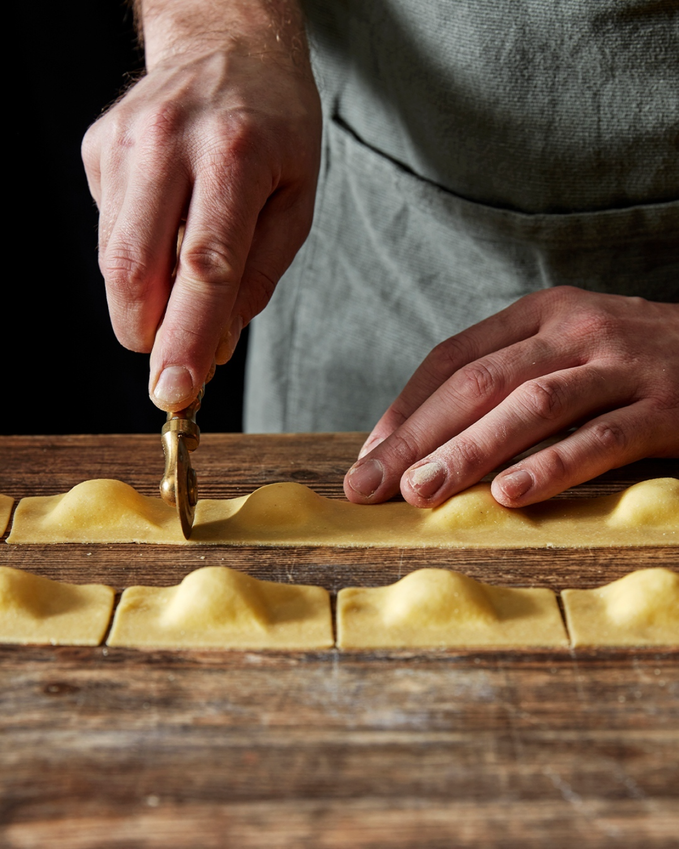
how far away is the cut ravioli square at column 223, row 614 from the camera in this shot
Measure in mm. I'd estimate 427mm.
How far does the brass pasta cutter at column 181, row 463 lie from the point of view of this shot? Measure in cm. Somewhere near 45.2cm.
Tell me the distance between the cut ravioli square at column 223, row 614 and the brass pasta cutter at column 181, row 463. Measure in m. Roughly 0.057m.
